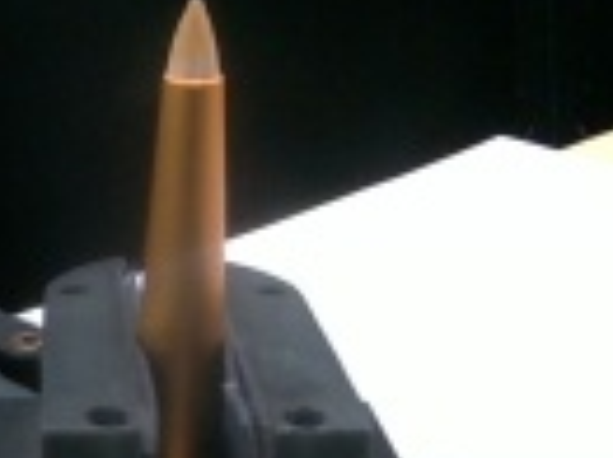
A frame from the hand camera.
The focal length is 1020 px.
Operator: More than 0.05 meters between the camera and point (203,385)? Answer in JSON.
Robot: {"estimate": true}
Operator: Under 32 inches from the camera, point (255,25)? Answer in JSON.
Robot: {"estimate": false}
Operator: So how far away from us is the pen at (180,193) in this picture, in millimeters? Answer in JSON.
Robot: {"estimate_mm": 84}
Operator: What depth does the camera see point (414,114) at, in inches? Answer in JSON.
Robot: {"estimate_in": 62.4}
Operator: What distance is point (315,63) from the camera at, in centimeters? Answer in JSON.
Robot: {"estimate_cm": 145.9}
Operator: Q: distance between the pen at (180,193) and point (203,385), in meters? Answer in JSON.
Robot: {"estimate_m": 0.017}
